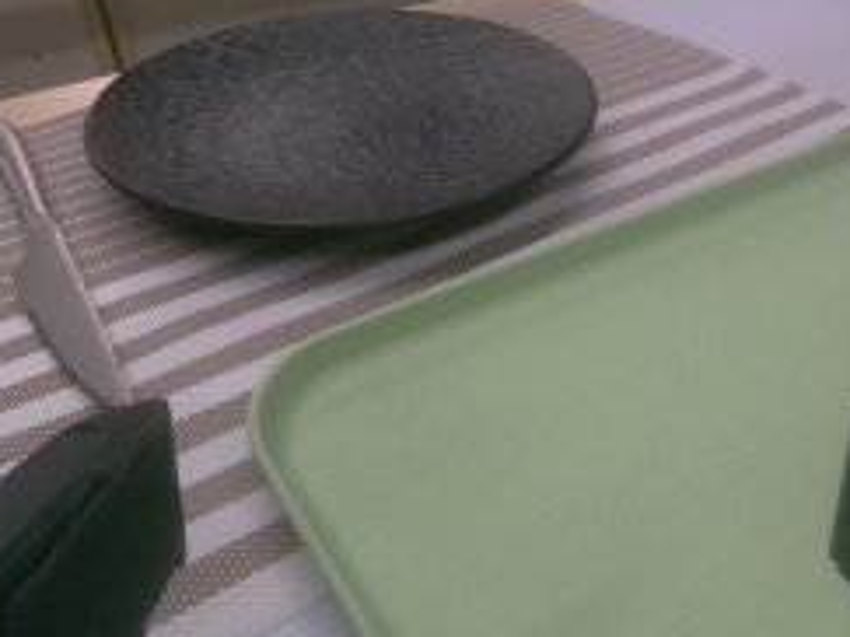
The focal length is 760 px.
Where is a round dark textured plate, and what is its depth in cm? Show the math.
Position in the image: (334, 120)
Endpoints: (85, 139), (594, 102)
Apparent span = √((594 − 85)² + (139 − 102)²) = 510 px
Real span ≈ 20.2 cm
Depth = focal length × real span / apparent span = 760 × 20.2 / 510 = 30.1 cm
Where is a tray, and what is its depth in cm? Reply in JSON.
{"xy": [550, 446], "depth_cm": 20.2}
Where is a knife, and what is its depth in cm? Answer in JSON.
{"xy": [54, 299], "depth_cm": 25.1}
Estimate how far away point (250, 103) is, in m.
0.334
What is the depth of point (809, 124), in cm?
34.0
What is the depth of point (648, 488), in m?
0.191
